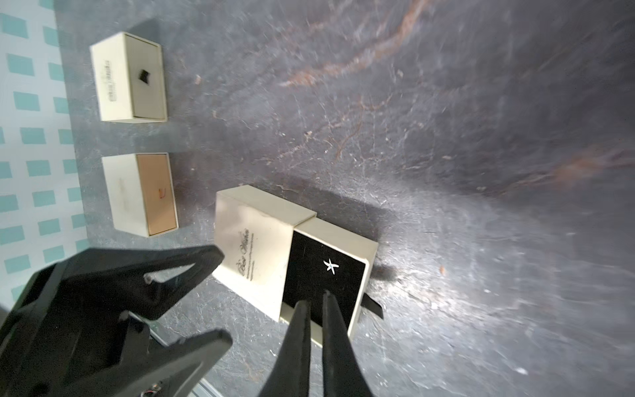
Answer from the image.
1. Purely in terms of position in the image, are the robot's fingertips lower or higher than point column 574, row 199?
Lower
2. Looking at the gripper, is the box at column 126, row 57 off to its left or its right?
Left
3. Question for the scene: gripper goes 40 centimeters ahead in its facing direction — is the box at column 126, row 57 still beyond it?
Nope
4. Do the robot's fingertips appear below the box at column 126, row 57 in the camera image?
Yep
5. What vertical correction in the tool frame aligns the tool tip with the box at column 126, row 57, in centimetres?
Up 10.2 centimeters
